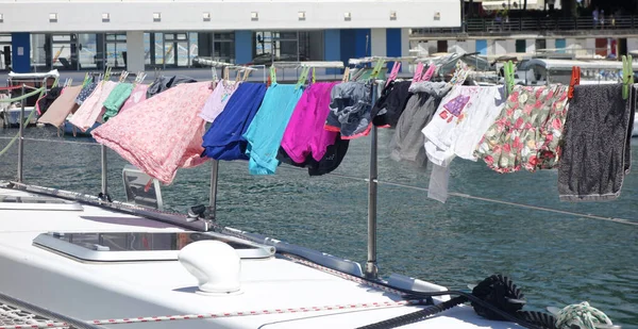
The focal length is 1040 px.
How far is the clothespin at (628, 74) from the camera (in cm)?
457.8
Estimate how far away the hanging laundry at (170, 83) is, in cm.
779.3
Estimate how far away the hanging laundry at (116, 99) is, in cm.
841.4
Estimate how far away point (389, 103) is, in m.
5.766
